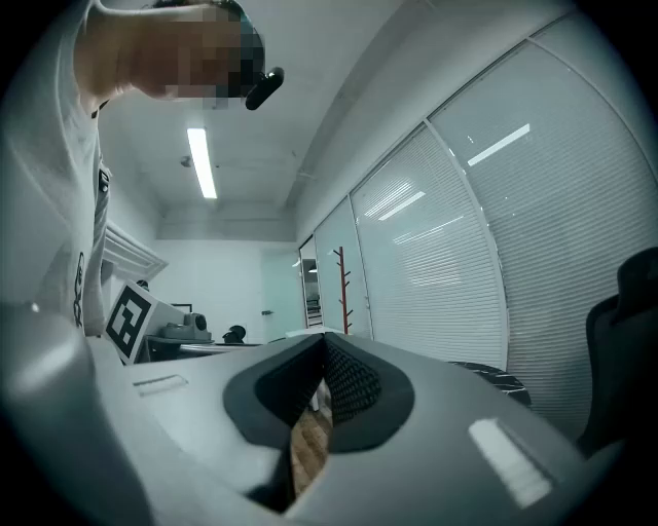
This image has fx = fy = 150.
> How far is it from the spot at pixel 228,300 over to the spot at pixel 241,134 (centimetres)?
293.9 cm
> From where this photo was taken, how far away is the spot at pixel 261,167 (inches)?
99.0 in
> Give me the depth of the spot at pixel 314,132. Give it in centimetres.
208.0 cm
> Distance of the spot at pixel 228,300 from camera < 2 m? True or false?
False
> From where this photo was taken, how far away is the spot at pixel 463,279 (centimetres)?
84.1 cm
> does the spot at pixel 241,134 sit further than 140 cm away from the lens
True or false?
True
